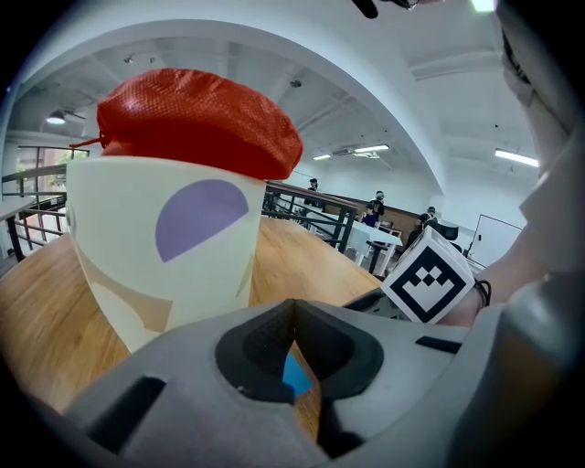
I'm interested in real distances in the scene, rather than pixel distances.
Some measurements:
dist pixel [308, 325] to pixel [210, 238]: 3.4 inches.
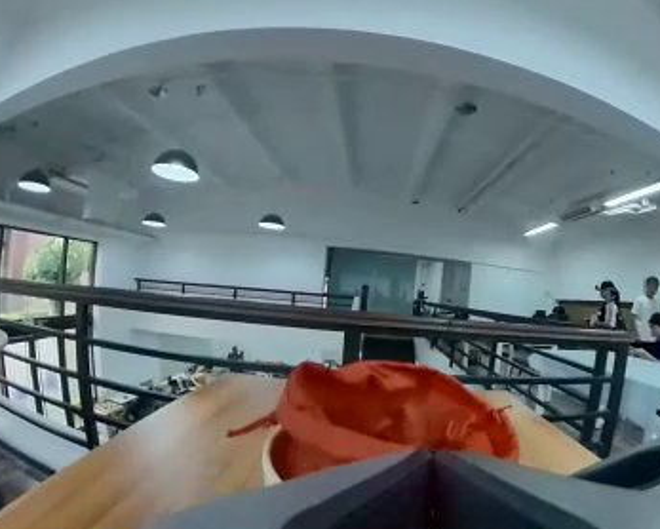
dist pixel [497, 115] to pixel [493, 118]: 4.2 inches.
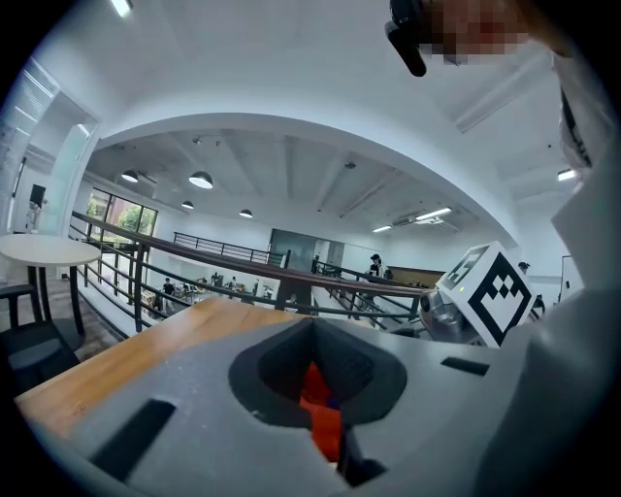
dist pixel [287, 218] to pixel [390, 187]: 149.6 inches.
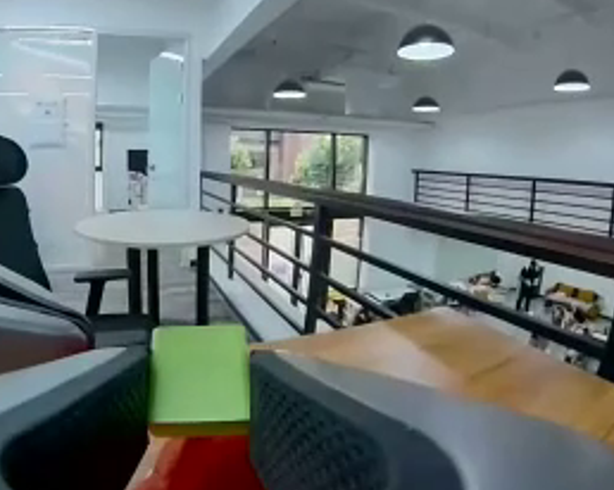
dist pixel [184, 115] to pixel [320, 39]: 151.6 inches.
